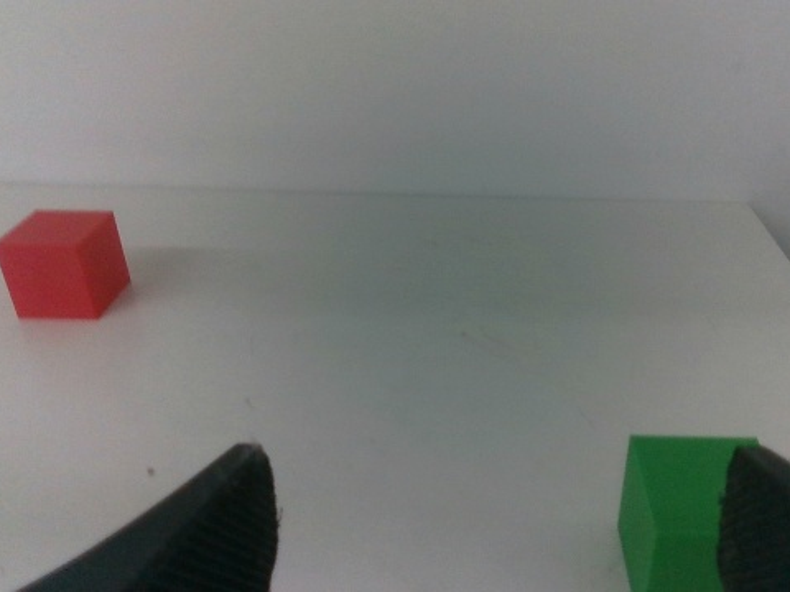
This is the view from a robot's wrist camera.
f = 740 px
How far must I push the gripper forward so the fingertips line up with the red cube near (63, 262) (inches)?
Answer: Approx. 12.5 inches.
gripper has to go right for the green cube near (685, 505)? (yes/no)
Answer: yes
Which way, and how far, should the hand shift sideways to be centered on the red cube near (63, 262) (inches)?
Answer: Should be 9.5 inches to the left.
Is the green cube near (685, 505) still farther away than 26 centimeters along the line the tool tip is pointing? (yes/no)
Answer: no
